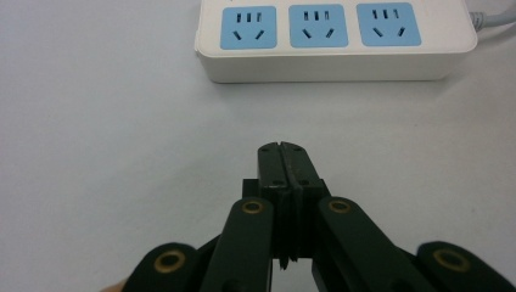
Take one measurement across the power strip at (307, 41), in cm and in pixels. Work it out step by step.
Actual size ≈ 16.9 cm
Edges: (196, 41), (476, 41)
Size in pixels = 476 − 196 = 280 px
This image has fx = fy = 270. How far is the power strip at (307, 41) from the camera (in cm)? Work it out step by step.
Depth = focal length × actual size ÷ size in pixels = 270 × 16.9 ÷ 280 = 16.3 cm
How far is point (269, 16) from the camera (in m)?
0.166
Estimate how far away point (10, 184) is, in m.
0.165
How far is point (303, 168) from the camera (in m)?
0.092
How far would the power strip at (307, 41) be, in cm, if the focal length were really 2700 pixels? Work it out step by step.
Depth = focal length × actual size ÷ size in pixels = 2700 × 16.9 ÷ 280 = 163.0 cm
